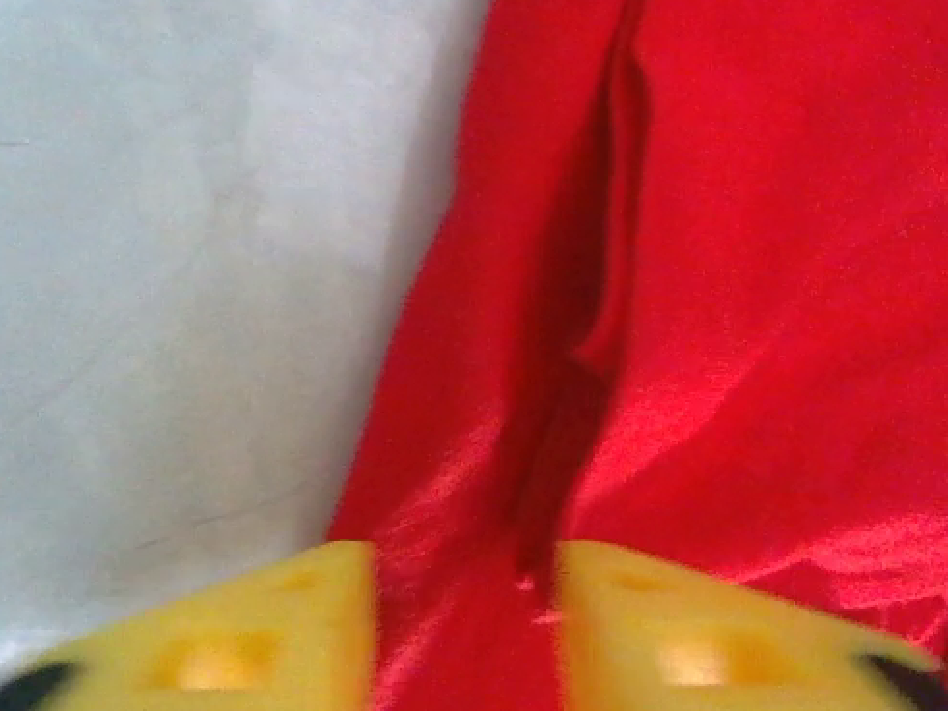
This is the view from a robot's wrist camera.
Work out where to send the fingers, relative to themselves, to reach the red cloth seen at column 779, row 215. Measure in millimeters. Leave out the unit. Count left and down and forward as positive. -45, -36, 33
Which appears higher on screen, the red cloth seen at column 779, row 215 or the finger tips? the red cloth seen at column 779, row 215
